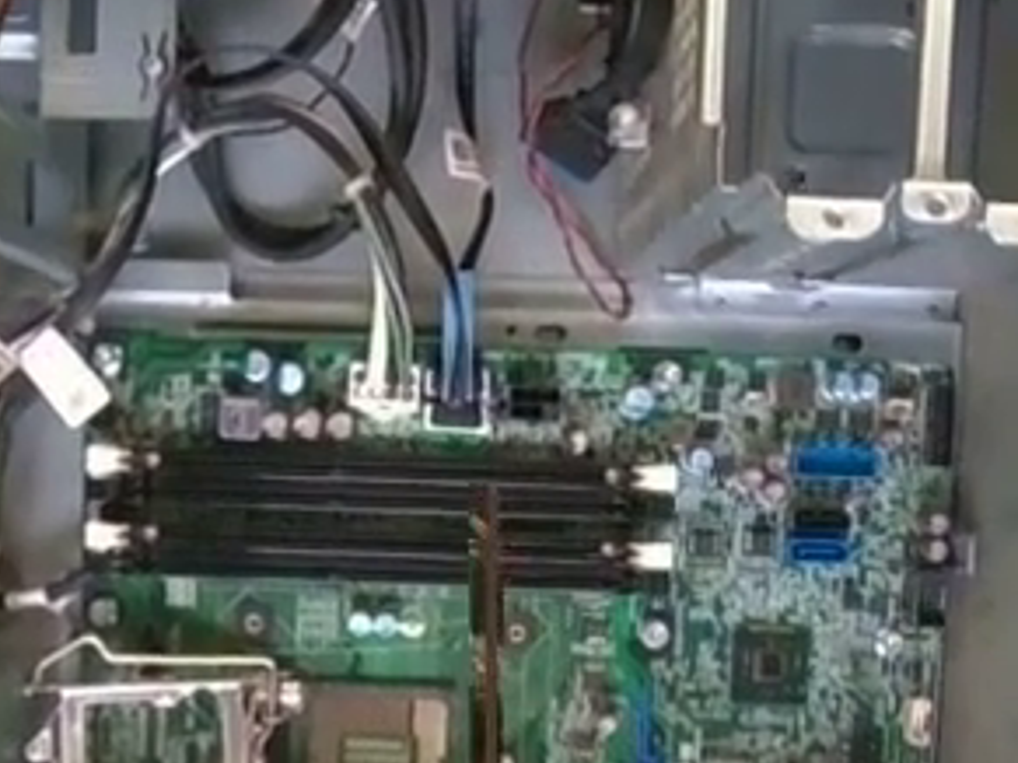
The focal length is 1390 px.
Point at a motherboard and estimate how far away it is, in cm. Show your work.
Pixel: (722, 530)
Opposite edges: (60, 717), (930, 743)
Span in the image = √((930 - 60)² + (743 - 717)²) = 870 px
Real span ≈ 24.2 cm
Distance = focal length × real span / span in the image = 1390 × 24.2 / 870 = 38.7 cm
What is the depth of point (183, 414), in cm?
39.0
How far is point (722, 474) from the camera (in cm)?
38.5
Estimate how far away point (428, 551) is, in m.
0.385
